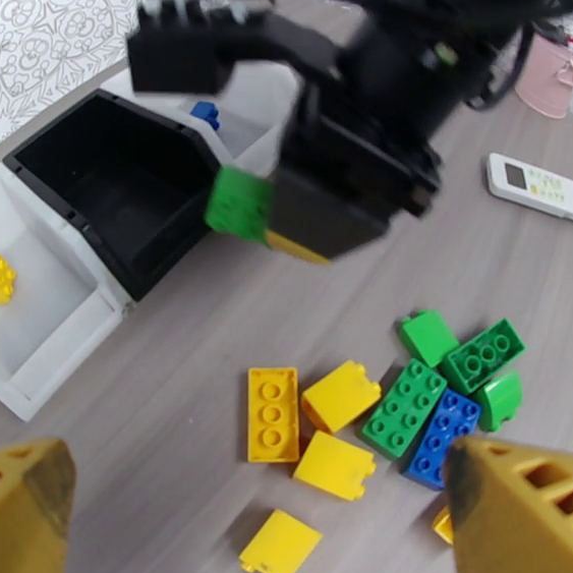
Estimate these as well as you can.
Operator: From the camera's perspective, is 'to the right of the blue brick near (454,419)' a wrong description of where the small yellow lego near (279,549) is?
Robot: Yes
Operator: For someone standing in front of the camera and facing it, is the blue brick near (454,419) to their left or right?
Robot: Left
